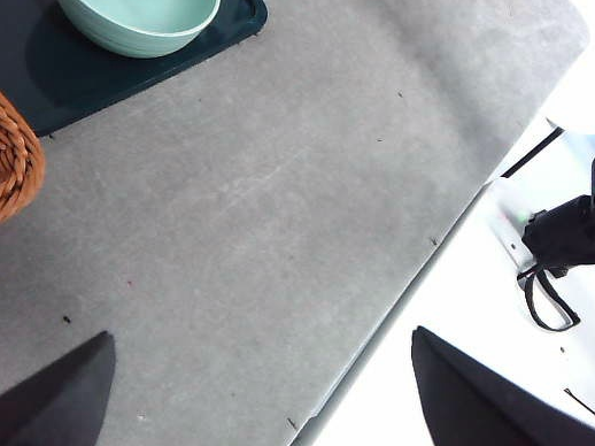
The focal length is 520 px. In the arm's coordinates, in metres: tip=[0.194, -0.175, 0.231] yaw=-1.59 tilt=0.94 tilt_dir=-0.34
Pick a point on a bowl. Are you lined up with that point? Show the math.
Bowl: at (139, 4)
Spot straight below the gripper: (116, 444)
Gap right in the picture ≈ -0.028 m (measured in the arm's xy plane; from this camera angle, the point appears right of the landing spot)
Gap up in the picture ≈ 0.323 m
Picture right, in the arm's axes = (cos(yaw), sin(yaw)) = (cos(-1.59), sin(-1.59)) = (-0.019, -1.000)
Picture up, in the arm's axes = (-sin(yaw), cos(yaw)) = (1.000, -0.019)
Move = gap right × picture right + gap up × picture up = -0.028 × (-0.019, -1.000) + 0.323 × (1.000, -0.019) = (0.324, 0.022) m
Target = tip + move = (0.194, -0.175) + (0.324, 0.022) = (0.518, -0.153) m
Length of the move = √(0.324² + 0.022²) = 0.325 m
Lined up (within 0.02 m)? 0.325 ≥ 0.02, so no
